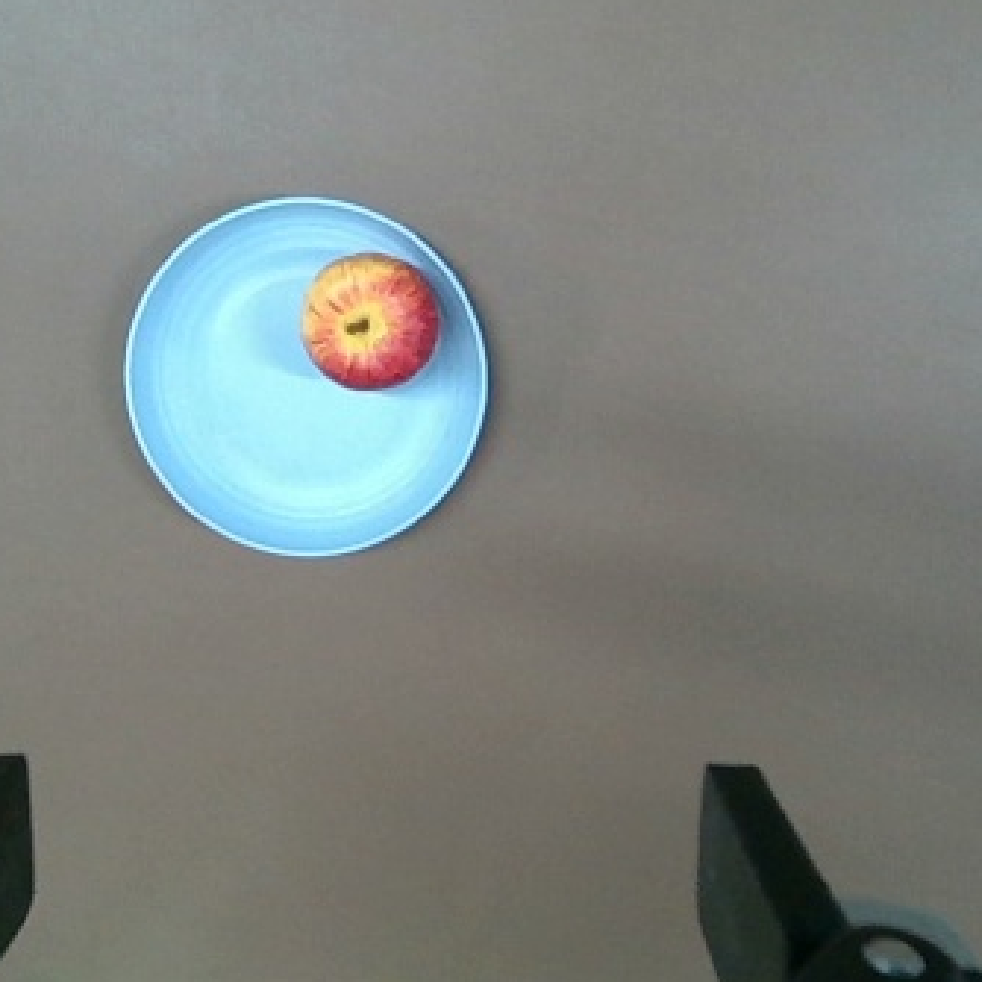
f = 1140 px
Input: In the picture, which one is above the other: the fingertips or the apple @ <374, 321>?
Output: The apple @ <374, 321>.
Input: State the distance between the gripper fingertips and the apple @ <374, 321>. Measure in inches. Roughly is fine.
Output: Approx. 17 in.
